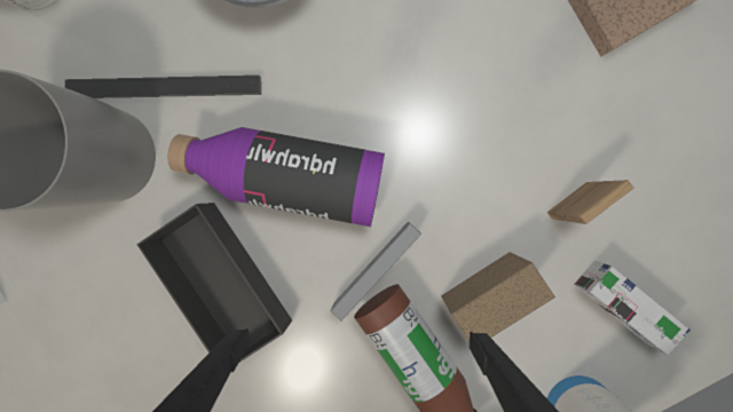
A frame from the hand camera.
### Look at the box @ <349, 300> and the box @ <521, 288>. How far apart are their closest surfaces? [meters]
Around 0.051 metres

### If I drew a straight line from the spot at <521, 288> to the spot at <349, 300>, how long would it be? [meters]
Around 0.128 metres

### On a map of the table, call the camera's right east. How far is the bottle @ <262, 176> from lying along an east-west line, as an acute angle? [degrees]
Around 11°

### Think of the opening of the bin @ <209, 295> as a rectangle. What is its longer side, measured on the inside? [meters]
Around 0.119 metres

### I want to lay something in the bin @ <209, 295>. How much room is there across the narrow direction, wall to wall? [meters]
Around 0.055 metres

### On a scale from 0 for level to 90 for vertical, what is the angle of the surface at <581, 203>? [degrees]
Around 90°

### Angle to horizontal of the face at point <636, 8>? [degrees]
Around 0°

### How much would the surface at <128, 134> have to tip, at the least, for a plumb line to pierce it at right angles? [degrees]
Around 87°

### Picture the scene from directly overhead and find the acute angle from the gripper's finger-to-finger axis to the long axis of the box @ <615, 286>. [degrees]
Around 38°

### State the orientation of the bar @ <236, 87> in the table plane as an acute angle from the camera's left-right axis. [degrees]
Around 1°

